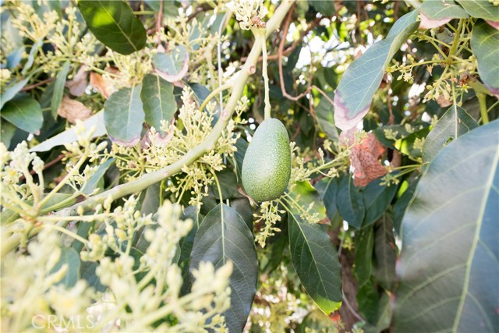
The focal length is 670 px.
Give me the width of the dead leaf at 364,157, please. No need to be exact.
5 cm
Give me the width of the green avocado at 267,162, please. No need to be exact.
5 cm
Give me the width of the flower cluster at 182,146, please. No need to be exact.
15 cm
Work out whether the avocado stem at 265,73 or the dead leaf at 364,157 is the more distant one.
the dead leaf
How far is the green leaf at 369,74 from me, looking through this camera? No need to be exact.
70 cm
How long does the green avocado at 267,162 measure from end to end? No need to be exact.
9 cm
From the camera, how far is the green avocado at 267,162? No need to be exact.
69 cm
